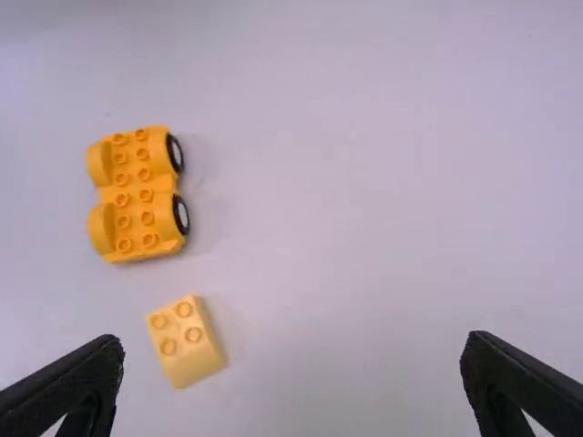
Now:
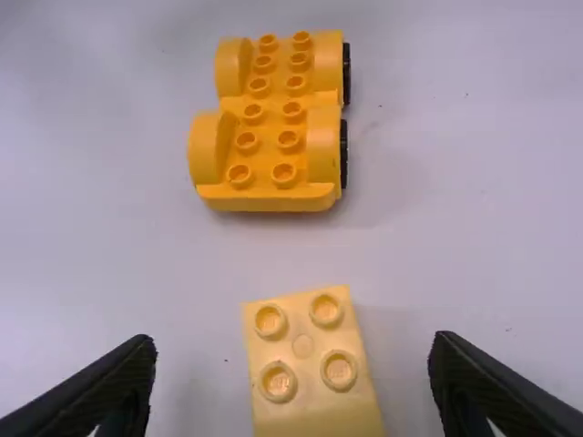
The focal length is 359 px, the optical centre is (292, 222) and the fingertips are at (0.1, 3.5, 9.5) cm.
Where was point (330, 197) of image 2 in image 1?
[177, 245]
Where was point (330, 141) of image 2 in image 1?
[168, 220]
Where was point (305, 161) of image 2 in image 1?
[158, 230]
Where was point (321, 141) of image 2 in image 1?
[163, 220]
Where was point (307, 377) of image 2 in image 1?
[180, 341]
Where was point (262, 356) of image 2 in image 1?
[158, 337]
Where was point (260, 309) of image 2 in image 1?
[151, 316]
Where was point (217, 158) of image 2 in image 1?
[108, 237]
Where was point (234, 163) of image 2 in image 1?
[119, 238]
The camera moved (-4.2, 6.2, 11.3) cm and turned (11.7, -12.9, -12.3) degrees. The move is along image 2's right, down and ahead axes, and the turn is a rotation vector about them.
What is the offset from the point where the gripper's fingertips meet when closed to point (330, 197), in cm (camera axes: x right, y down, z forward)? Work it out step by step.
Match in image 1: (177, 245)
Lens distortion: small
Corrected for the turn = (177, 245) rotated by (-11.7, 12.9, 12.3) degrees = (249, 301)
Disparity in y = 301 - 197 = 104 px
Pixels from centre = 301 - 222 = 79 px
Depth = (focal length * move down - pixels from centre * move ahead) / disparity = (359 * 6.2 - 79 * 11.3) / 104 = (2225.8 - 892.7) / 104 = 1333.1 / 104 = 12.8 cm
Right of the camera = (x - centre x) * depth / focal length = (330 - 292) * 12.8 / 359 = 1.4 cm
Down from the camera = (y - centre y) * depth / focal length = (197 - 222) * 12.8 / 359 = -0.9 cm
From the fingertips = (right, down, depth) - fingertips = (1.4, -0.9, 12.8) - (0.1, 3.5, 9.5) = (1.3, -4.4, 3.3) cm
Would the fingertips close on that exact spot? no
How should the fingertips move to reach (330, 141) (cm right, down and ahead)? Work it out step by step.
Match in image 1: (168, 220)
Lens distortion: small
Corrected for the turn = (168, 220) rotated by (-11.7, 12.9, 12.3) degrees = (247, 275)
Disparity in y = 275 - 141 = 134 px
Pixels from centre = 275 - 222 = 53 px
Depth = (focal length * move down - pixels from centre * move ahead) / disparity = (359 * 6.2 - 53 * 11.3) / 134 = (2225.8 - 598.9) / 134 = 1626.9 / 134 = 12.1 cm
Right of the camera = (x - centre x) * depth / focal length = (330 - 292) * 12.1 / 359 = 1.3 cm
Down from the camera = (y - centre y) * depth / focal length = (141 - 222) * 12.1 / 359 = -2.7 cm
From the fingertips = (right, down, depth) - fingertips = (1.3, -2.7, 12.1) - (0.1, 3.5, 9.5) = (1.2, -6.2, 2.6) cm
Would the fingertips close on that exact spot? no
